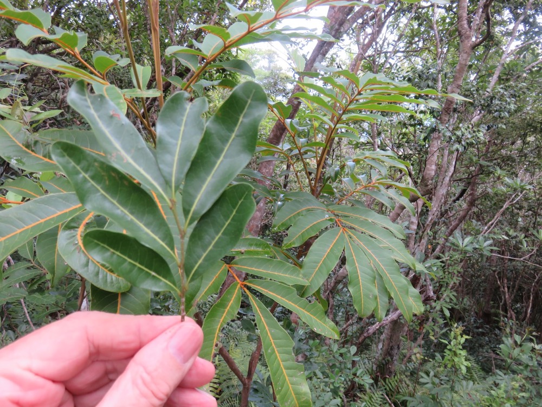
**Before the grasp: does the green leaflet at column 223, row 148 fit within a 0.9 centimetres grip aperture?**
No

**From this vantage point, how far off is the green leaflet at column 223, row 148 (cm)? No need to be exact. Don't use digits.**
Sixteen centimetres

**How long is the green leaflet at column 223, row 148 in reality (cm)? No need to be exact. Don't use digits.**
Seven centimetres

